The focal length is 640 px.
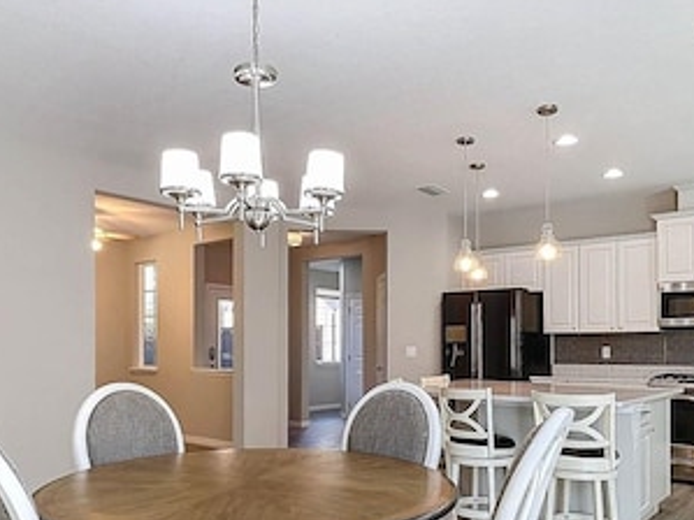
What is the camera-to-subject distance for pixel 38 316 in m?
4.66

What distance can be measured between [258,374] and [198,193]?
3.93 metres

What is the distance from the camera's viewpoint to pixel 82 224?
16.3 feet

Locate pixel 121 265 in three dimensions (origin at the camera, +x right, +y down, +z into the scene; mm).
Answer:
(-2868, 135, 8296)

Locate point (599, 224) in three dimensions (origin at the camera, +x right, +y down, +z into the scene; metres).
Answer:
(2.52, -0.31, 6.40)

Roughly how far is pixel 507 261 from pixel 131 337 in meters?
4.75

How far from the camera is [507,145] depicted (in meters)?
4.72

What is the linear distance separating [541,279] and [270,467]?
4.87 metres

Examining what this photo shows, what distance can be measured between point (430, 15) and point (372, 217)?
389 cm

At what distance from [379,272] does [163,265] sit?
280 cm

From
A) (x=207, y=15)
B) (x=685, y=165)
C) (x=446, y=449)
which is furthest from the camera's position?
(x=685, y=165)

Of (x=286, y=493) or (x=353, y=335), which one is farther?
(x=353, y=335)

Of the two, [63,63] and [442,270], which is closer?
[63,63]

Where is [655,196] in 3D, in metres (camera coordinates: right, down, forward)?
(2.93, -0.56, 6.12)

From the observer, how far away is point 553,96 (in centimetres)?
382

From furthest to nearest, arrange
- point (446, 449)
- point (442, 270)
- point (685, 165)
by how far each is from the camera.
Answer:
point (442, 270) > point (685, 165) > point (446, 449)

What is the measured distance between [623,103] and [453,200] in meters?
2.64

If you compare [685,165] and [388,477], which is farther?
[685,165]

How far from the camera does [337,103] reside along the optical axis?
12.9 ft

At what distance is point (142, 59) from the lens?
3.40m

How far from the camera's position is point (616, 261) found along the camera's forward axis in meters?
6.02

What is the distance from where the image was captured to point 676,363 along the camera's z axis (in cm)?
583

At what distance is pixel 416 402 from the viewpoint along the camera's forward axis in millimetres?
2424
